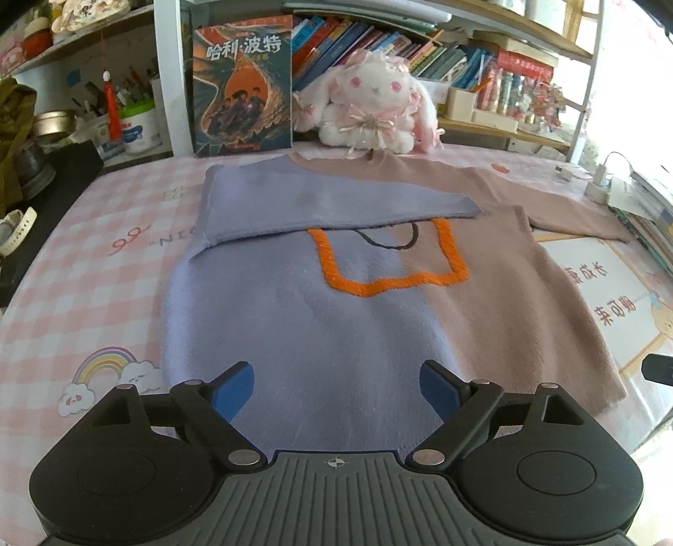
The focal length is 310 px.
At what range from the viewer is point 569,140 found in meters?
0.613

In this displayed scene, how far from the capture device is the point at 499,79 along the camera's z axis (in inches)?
21.01

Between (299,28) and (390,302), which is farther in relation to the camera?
(299,28)

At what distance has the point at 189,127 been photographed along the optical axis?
43.7 cm

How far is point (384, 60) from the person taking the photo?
15.18 inches

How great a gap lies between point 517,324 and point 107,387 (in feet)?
1.065

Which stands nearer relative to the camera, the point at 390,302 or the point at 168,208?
the point at 390,302

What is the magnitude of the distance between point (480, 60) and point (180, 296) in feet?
2.431

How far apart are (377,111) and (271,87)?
0.170 m

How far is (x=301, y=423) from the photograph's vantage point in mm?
169

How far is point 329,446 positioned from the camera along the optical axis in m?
0.161

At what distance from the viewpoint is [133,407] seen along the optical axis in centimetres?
7.1

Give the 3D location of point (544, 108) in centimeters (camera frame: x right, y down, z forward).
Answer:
(51.3, -45.1, 55.5)

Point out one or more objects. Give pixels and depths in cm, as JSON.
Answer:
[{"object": "plush rabbit", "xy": [370, 105], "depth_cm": 42.6}, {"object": "desk", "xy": [97, 294], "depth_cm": 23.8}]

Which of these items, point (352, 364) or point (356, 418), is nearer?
point (356, 418)

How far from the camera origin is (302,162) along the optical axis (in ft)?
1.355

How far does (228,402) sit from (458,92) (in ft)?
2.253

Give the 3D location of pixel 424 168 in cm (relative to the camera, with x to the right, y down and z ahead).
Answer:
(12.6, -17.8, 42.5)
